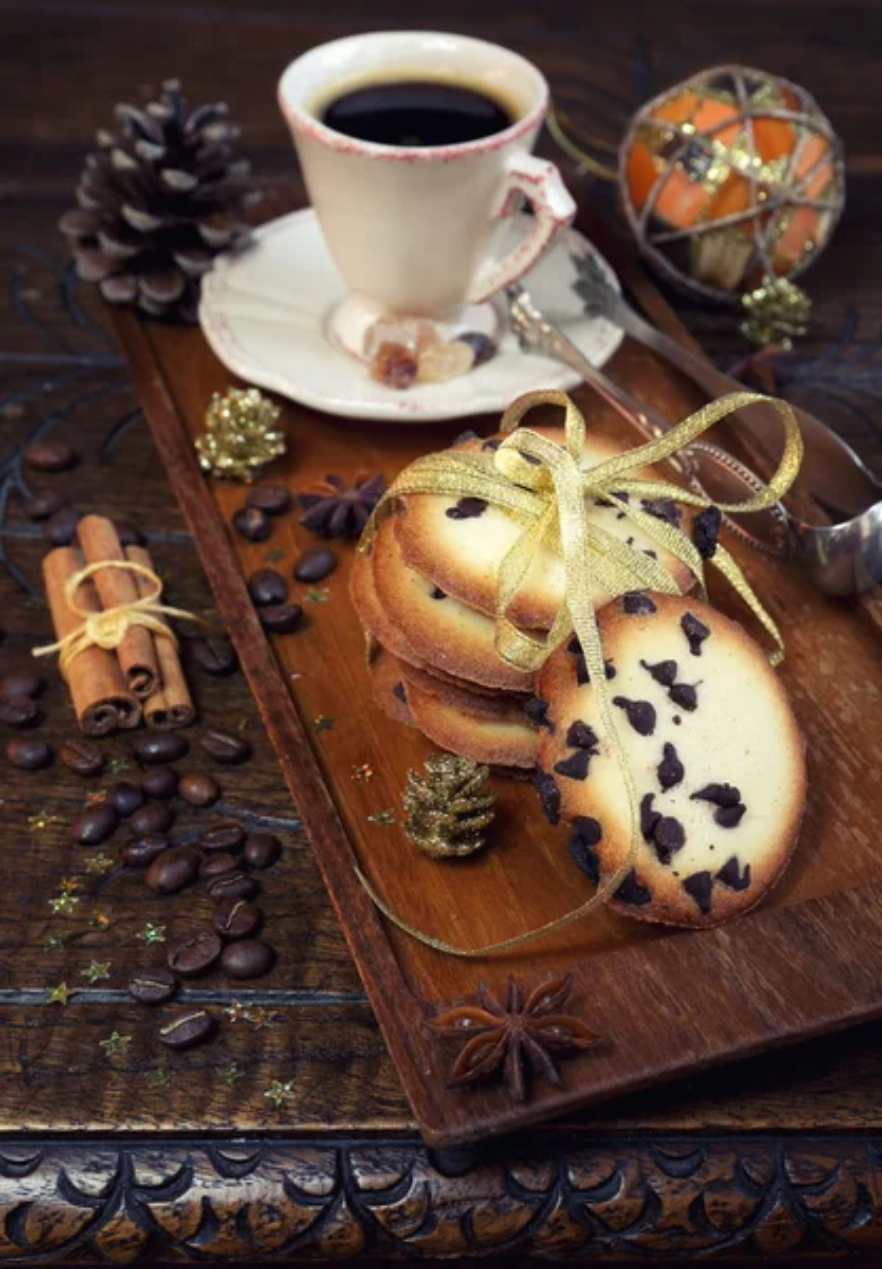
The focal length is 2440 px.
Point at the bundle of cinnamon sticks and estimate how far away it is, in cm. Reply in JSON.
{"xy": [138, 650], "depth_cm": 61.3}
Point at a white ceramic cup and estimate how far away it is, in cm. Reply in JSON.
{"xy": [424, 189], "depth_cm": 65.7}
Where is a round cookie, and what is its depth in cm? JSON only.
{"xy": [675, 760], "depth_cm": 54.6}
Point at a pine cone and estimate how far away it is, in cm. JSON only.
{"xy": [159, 204], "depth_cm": 71.6}
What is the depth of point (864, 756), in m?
0.58
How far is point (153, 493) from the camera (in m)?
0.68
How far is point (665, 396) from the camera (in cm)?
69.5
